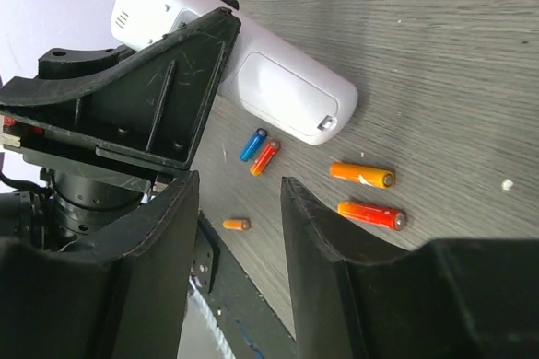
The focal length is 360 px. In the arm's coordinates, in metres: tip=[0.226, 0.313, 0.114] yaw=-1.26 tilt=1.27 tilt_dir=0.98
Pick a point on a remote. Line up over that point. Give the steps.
Remote: pixel (292, 95)
Spot straight below the gripper: (401, 170)
Gap right in the picture: about -0.028 m
Gap up in the picture: about 0.040 m
Picture right, in the arm's axes = (cos(yaw), sin(yaw)) = (cos(-1.26), sin(-1.26)) = (0.306, -0.952)
Picture up, in the arm's axes = (-sin(yaw), cos(yaw)) = (0.952, 0.306)
Move = gap right * picture right + gap up * picture up = -0.028 * (0.306, -0.952) + 0.040 * (0.952, 0.306) = (0.030, 0.039) m
Goal = tip + move = (0.226, 0.313) + (0.030, 0.039) = (0.256, 0.352) m
Distance to move = sqrt(0.030^2 + 0.039^2) = 0.049 m
Lined up to begin with (within 0.02 m)? 0.049 >= 0.02, so no
